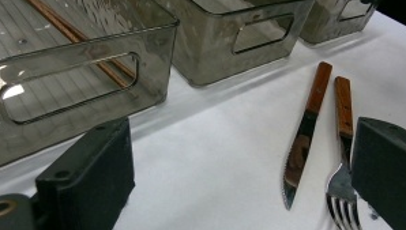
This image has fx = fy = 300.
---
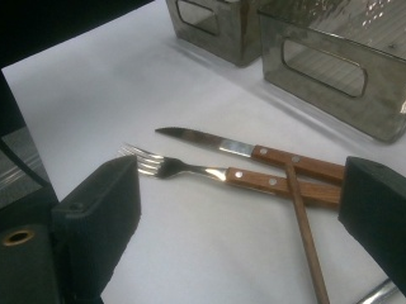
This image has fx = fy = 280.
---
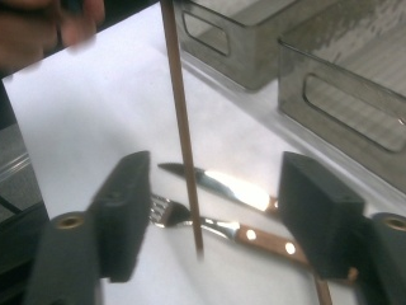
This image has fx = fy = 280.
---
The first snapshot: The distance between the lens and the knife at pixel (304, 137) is 25.4 cm.
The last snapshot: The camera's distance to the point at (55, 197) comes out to 26.3 cm.
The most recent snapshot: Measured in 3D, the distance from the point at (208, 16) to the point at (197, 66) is 7.8 cm.
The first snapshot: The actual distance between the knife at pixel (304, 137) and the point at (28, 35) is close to 27.4 cm.
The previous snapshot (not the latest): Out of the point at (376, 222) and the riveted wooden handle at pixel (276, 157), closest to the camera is the point at (376, 222).
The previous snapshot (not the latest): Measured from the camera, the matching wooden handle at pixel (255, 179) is 21.1 cm away.
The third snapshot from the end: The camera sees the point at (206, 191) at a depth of 20.4 cm.
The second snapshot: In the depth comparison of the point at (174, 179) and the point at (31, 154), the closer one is the point at (174, 179).
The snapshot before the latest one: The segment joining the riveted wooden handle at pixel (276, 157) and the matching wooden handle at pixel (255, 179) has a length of 2.8 cm.
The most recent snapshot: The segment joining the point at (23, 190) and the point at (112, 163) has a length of 112.1 cm.
